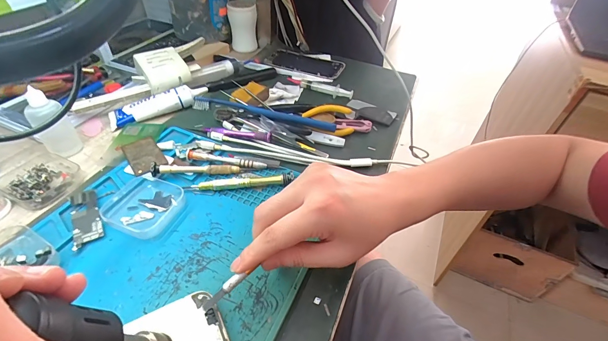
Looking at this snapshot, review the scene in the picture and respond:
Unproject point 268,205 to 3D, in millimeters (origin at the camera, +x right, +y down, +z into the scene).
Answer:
(-27, 27, 238)

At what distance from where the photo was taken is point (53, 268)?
0.135m

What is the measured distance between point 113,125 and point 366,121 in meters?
0.343

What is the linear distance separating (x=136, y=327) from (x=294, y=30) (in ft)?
1.757

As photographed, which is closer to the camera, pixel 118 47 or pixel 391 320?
pixel 391 320

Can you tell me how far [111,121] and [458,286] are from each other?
1.154 meters

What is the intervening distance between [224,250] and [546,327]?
1167 mm

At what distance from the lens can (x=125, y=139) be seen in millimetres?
385

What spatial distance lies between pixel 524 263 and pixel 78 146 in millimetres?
1172

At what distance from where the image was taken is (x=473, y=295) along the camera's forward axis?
3.500 feet

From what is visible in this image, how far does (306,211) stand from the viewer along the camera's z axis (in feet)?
0.722

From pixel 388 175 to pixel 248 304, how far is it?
164mm

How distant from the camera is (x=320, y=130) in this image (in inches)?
16.29

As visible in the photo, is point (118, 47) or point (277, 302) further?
point (118, 47)

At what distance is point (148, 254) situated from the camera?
279mm

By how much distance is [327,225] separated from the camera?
220 mm

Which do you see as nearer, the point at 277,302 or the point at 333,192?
the point at 333,192

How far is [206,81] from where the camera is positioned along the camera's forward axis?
483mm

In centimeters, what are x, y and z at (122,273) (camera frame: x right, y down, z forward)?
(-15.6, 8.9, 26.4)

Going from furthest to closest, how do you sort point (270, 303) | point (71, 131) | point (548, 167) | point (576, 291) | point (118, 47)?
point (576, 291) > point (118, 47) > point (71, 131) > point (548, 167) > point (270, 303)

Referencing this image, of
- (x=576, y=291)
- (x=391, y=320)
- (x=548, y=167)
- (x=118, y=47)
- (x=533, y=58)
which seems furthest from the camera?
(x=576, y=291)

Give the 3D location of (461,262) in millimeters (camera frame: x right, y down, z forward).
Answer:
(540, 317, 1054)

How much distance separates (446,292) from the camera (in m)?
1.068
